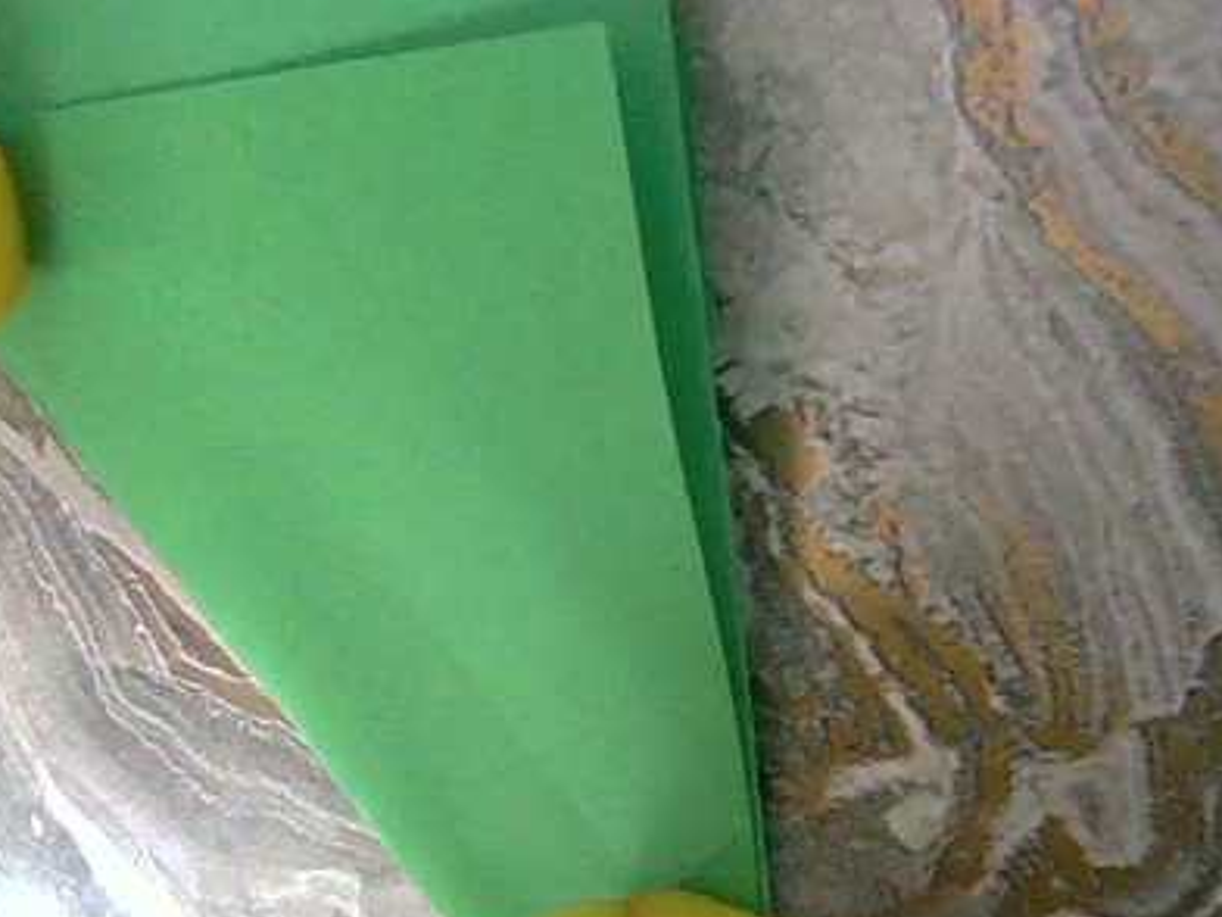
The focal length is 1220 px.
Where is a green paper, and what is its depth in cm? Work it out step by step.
Pixel: (397, 456)
Opposite edges: (277, 75), (435, 902)
Size in the image = √((435 - 277)² + (902 - 75)²) = 842 px
Actual size ≈ 6.8 cm
Distance from the camera = focal length × actual size / size in the image = 1220 × 6.8 / 842 = 9.9 cm
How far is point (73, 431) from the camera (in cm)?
11.4
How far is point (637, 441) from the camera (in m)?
0.08
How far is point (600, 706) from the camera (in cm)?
8.9
